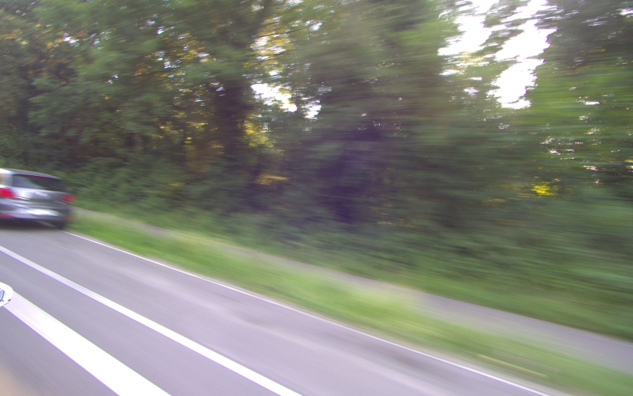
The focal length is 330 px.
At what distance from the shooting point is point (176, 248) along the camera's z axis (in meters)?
7.66

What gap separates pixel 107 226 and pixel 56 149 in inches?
641

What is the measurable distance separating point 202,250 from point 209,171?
9642 mm

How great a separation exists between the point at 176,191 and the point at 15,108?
415 inches

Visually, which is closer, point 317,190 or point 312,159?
point 312,159

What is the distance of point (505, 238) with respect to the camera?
350 inches

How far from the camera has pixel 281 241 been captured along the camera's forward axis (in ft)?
38.2

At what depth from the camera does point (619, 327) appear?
19.9ft

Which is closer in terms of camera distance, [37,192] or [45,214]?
[37,192]

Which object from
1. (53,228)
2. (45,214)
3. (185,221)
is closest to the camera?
(45,214)

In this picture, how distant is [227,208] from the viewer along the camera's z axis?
14.2 metres

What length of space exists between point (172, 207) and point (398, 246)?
12.3 meters

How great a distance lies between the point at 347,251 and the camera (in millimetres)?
10370

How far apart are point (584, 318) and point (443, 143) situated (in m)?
4.35

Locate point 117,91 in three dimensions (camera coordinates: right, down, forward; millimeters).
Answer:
(-7849, -4326, 12729)

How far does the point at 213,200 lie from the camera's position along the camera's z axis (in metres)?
14.8

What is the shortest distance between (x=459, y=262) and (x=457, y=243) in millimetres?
492

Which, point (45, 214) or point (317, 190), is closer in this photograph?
point (45, 214)

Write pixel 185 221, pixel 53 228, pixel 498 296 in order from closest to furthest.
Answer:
pixel 498 296
pixel 53 228
pixel 185 221

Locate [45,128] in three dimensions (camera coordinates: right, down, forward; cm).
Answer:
(-1478, -410, 1764)

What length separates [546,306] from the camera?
687 cm

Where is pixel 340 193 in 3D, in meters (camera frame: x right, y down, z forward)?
(0.75, -0.42, 11.05)

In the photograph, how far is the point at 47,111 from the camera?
17091 millimetres
